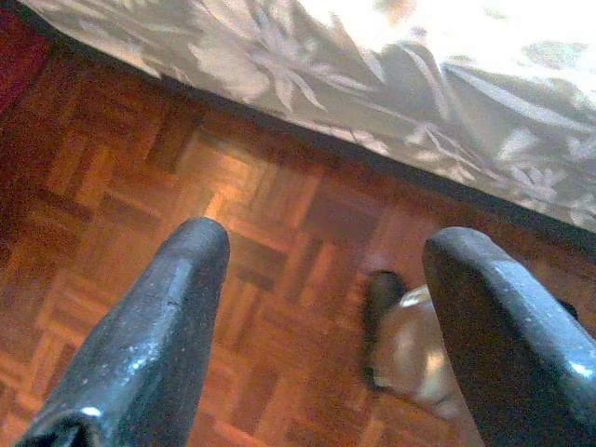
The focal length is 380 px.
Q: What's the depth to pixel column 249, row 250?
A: 70.0 cm
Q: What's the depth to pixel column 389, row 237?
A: 66.7 cm
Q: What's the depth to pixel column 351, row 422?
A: 65.7 cm
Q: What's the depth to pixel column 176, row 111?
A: 73.1 cm
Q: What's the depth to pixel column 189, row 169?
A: 72.0 cm
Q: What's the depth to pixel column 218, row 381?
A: 69.3 cm
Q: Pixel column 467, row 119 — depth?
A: 33.0 cm
